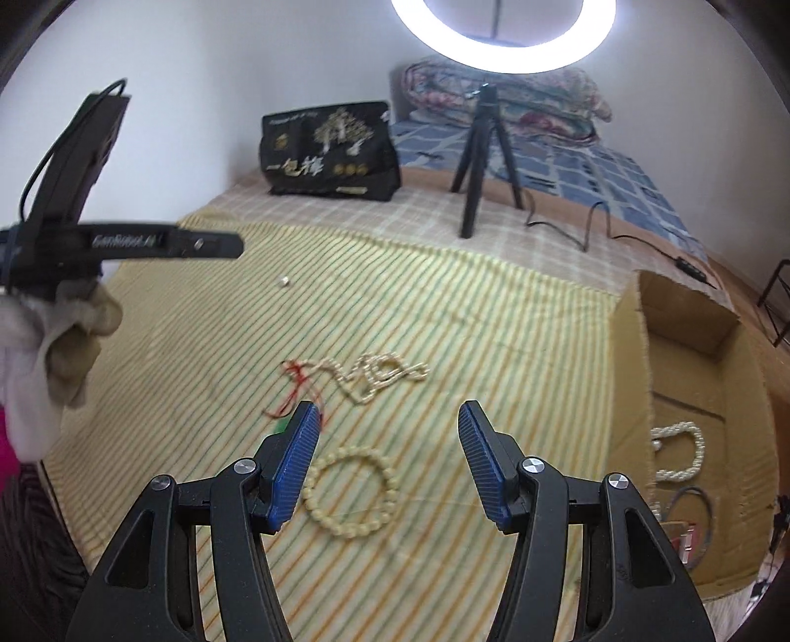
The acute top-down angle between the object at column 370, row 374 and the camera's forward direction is 87 degrees.
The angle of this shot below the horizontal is 47 degrees.
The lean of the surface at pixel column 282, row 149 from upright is 22 degrees.
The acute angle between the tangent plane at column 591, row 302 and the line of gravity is 90 degrees.
